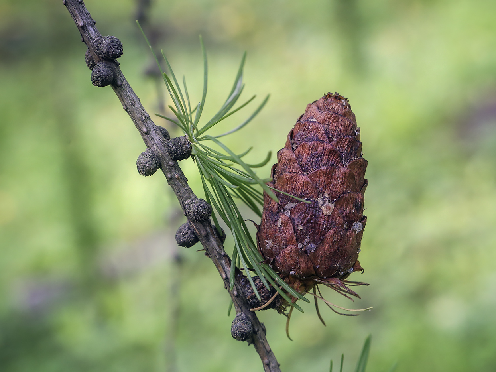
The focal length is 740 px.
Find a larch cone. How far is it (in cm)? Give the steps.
Position in the image: (327, 193)
Edges: (304, 292), (330, 94)
Apparent size = √((330 - 304)² + (292 - 94)²) = 200 px
True size ≈ 3.1 cm
Depth = focal length · true size / apparent size = 740 · 3.1 / 200 = 11.5 cm
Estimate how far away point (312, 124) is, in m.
0.115
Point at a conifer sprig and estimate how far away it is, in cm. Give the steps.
Position in the image: (226, 171)
Edges: (136, 22), (300, 310)
Apparent size = √((300 - 136)² + (310 - 22)²) = 331 px
True size ≈ 5.3 cm
Depth = focal length · true size / apparent size = 740 · 5.3 / 331 = 11.8 cm
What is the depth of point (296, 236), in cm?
11.4
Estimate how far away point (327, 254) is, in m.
0.114
